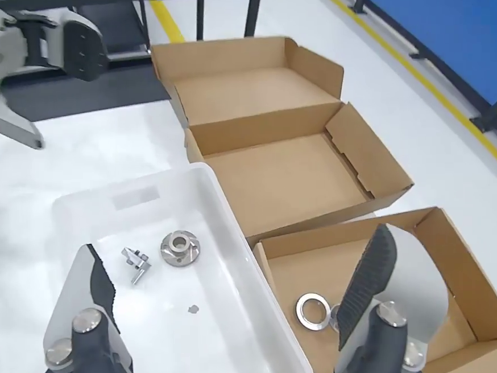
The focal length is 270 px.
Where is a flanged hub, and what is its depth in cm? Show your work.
Pixel: (179, 248)
Endpoints: (160, 251), (199, 246)
Size in pixels = √((199 − 160)² + (251 − 246)²) = 39 px
Real size ≈ 5.4 cm
Depth = focal length × real size / size in pixels = 270 × 5.4 / 39 = 37.4 cm
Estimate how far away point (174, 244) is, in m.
0.387
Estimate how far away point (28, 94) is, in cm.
75.7
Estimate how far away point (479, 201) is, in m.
1.340
